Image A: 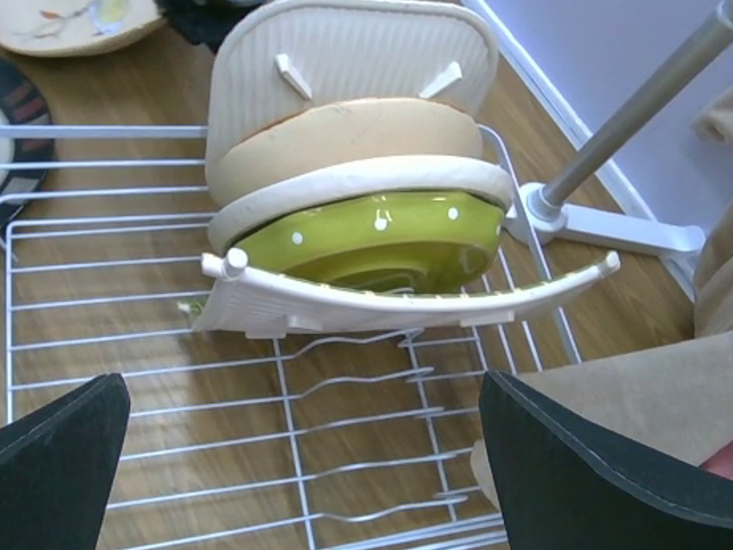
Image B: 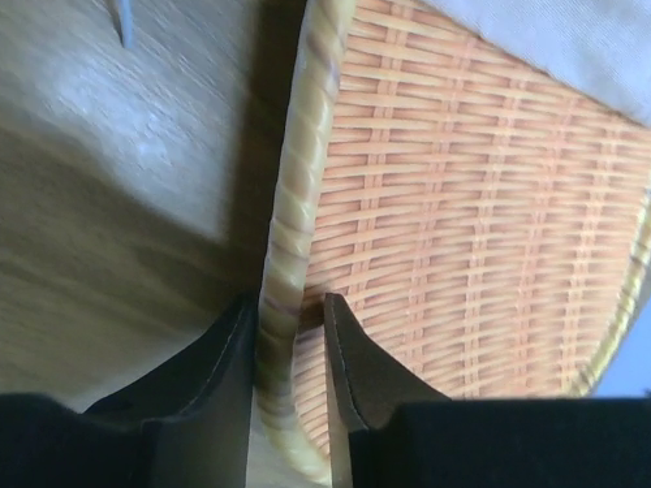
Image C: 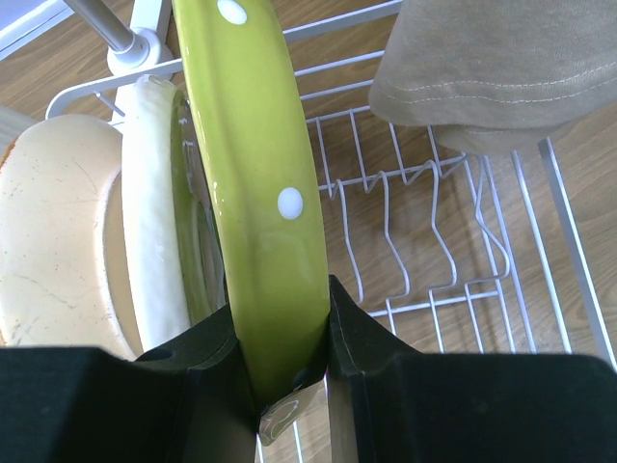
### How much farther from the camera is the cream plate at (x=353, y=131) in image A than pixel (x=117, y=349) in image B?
23.8 centimetres

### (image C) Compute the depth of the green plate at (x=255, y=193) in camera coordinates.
8.0 centimetres

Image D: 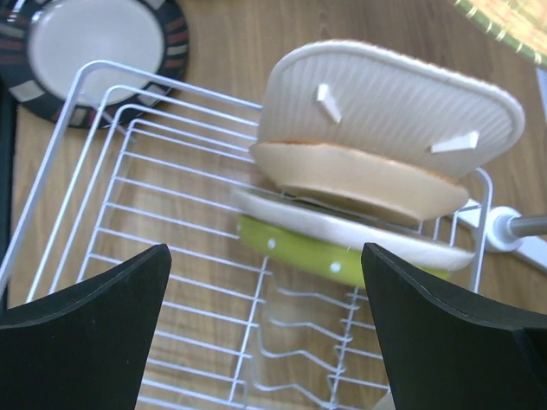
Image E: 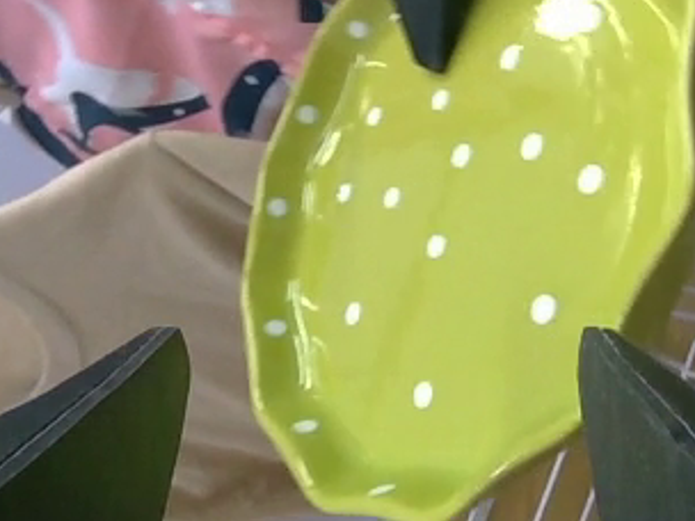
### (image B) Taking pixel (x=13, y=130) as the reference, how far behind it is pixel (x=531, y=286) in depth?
10.5 centimetres

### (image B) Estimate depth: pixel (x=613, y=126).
21.2 centimetres

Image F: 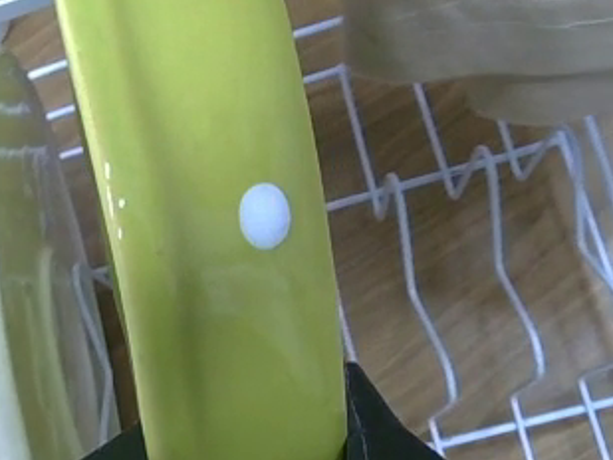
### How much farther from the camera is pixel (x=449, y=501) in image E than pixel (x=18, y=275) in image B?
10.1 centimetres

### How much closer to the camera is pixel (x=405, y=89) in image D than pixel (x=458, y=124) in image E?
4.6 centimetres

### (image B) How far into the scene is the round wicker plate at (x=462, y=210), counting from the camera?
17.7 centimetres

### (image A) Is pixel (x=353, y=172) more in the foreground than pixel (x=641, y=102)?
Yes

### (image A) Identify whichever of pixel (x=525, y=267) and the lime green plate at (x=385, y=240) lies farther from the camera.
Pixel (x=525, y=267)

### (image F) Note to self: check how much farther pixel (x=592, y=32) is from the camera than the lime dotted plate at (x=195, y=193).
8.5 centimetres

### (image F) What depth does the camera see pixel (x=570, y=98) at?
18.5 centimetres

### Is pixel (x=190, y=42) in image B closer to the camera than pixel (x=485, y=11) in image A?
Yes

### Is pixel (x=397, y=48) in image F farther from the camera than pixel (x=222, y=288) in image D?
No

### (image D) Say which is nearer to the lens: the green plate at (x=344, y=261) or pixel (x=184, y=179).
The green plate at (x=344, y=261)

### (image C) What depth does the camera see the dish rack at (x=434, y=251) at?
31.6 centimetres

